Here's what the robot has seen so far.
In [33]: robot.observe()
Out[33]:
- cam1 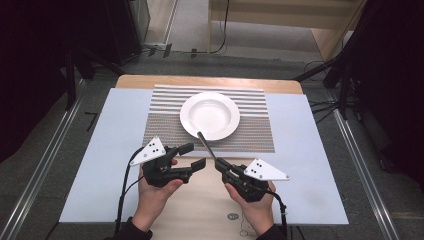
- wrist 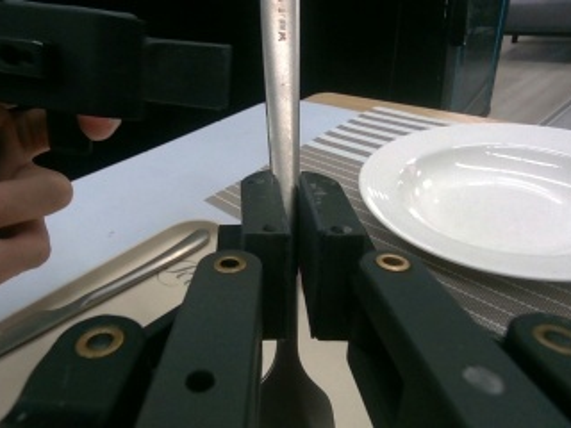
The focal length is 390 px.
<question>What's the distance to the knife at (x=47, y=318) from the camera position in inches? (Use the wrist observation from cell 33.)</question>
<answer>10.4 inches</answer>
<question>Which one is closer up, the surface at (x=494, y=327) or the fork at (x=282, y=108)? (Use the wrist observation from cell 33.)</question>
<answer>The fork at (x=282, y=108)</answer>
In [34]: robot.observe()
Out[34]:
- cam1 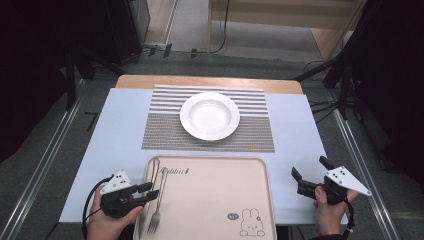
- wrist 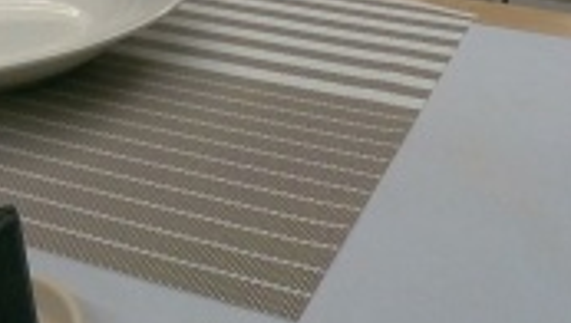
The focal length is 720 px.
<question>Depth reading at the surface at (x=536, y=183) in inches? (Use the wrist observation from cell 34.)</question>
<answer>11.3 inches</answer>
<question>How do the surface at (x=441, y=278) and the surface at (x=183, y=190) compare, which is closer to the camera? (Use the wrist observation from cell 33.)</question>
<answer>The surface at (x=441, y=278)</answer>
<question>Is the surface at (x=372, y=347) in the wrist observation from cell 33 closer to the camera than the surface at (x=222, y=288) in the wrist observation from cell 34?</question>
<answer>Yes</answer>
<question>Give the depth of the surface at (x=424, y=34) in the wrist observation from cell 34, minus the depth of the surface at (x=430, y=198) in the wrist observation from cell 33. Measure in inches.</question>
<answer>3.4 inches</answer>
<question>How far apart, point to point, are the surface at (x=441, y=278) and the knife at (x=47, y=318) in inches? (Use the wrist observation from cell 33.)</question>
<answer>10.8 inches</answer>
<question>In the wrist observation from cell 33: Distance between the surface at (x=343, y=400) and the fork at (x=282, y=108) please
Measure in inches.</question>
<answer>6.3 inches</answer>
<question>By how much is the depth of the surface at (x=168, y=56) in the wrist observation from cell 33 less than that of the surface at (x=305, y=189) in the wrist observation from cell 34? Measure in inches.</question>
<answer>5.3 inches</answer>
